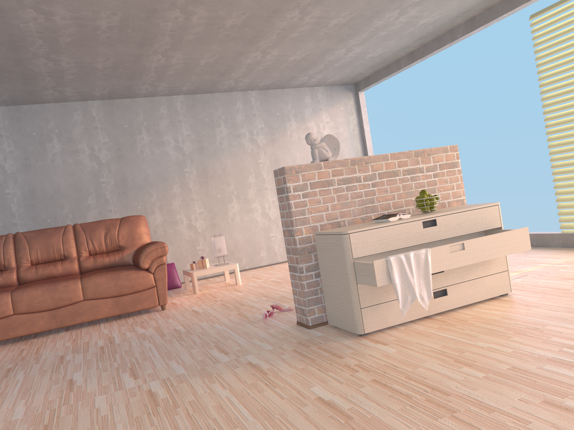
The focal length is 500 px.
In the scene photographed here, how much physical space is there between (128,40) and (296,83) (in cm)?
298

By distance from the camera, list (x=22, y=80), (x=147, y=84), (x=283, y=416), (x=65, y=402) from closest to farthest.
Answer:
(x=283, y=416), (x=65, y=402), (x=22, y=80), (x=147, y=84)

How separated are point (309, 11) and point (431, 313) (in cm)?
285

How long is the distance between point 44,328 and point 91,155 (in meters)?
2.53

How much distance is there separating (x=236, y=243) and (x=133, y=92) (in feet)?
7.70

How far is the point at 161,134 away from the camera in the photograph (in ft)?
21.3

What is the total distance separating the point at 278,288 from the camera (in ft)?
16.3

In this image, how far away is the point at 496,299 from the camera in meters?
3.20

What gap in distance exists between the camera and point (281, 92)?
7.15 meters

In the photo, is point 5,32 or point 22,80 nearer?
point 5,32

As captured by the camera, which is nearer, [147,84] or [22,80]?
[22,80]

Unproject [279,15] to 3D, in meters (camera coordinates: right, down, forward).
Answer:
(-0.07, -1.76, 4.39)

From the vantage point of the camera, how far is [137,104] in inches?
252

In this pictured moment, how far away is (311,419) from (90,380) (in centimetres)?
155

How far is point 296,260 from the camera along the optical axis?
10.6ft

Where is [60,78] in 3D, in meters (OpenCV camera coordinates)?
(-2.33, -1.41, 5.13)

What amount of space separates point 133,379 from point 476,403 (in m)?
1.79

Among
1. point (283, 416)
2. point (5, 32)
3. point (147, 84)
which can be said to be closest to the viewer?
point (283, 416)

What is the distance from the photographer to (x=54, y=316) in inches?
172

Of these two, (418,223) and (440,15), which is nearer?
(418,223)

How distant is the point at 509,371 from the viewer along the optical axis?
79.8 inches

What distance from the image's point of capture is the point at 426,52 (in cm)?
603

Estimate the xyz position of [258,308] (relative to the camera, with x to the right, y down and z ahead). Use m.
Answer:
(-0.23, 0.77, 4.12)
